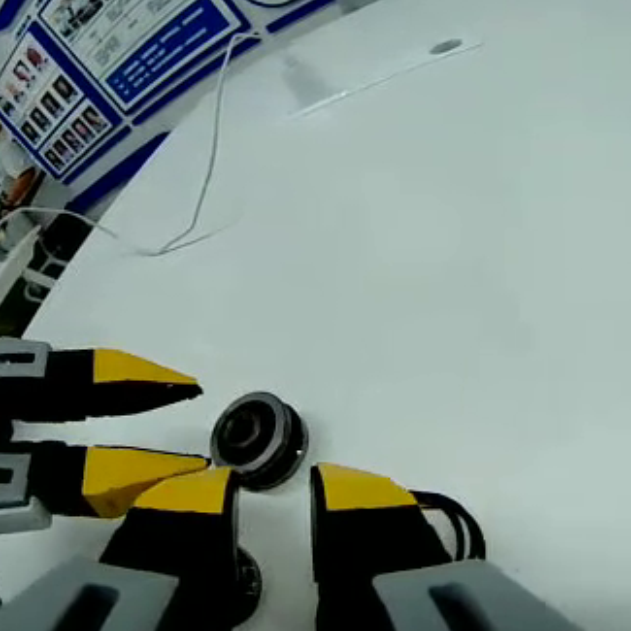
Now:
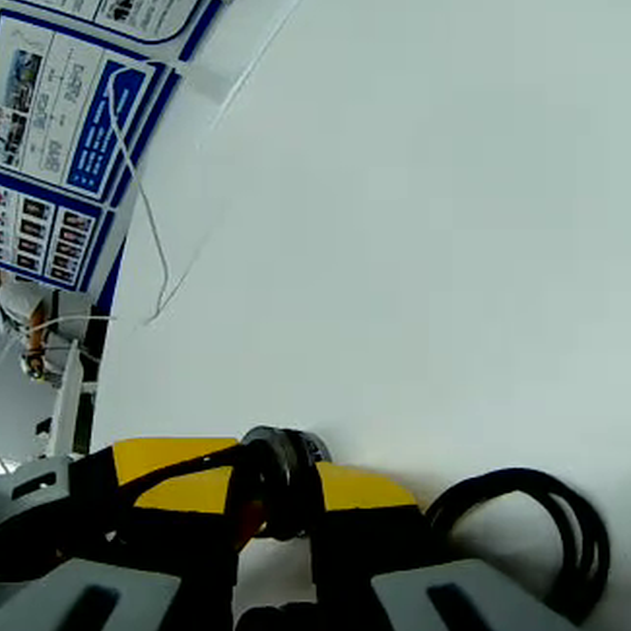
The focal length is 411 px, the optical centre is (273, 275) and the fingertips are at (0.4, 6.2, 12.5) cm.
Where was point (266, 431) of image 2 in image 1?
[274, 401]
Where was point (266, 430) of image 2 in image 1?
[274, 400]
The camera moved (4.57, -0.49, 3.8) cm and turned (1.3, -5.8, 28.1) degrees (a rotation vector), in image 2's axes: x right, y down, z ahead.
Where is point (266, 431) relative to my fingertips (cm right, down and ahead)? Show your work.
In image 1: (274, 401)
Lens distortion: small
With the camera's turn undone = (274, 401) rotated by (-1.3, 5.8, -28.1) degrees = (377, 387)
Disparity in x = 377 − 266 = 111 px
Pixels from centre = 377 − 273 = 104 px
Depth = (focal length × move right − pixels from centre × move ahead) / disparity = (411 × 4.57 − 104 × 3.8) / 111 = (1878.27 − 395.2) / 111 = 1483.07 / 111 = 13.4 cm
Right of the camera ≈ -0.2 cm
Down from the camera ≈ 5.3 cm
From the fingertips = (right, down, depth) − fingertips = (-0.2, 5.3, 13.4) − (0.4, 6.2, 12.5) = (-0.6, -0.9, 0.9) cm
Between the fingers? maybe
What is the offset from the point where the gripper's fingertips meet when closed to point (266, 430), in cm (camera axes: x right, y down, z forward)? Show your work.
In image 1: (274, 400)
Lens distortion: small
With the camera's turn undone = (274, 400) rotated by (-1.3, 5.8, -28.1) degrees = (377, 386)
Disparity in x = 377 − 266 = 111 px
Pixels from centre = 377 − 273 = 104 px
Depth = (focal length × move right − pixels from centre × move ahead) / disparity = (411 × 4.57 − 104 × 3.8) / 111 = (1878.27 − 395.2) / 111 = 1483.07 / 111 = 13.4 cm
Right of the camera ≈ -0.2 cm
Down from the camera ≈ 5.3 cm
From the fingertips = (right, down, depth) − fingertips = (-0.2, 5.3, 13.4) − (0.4, 6.2, 12.5) = (-0.6, -0.9, 0.9) cm
Between the fingers? maybe
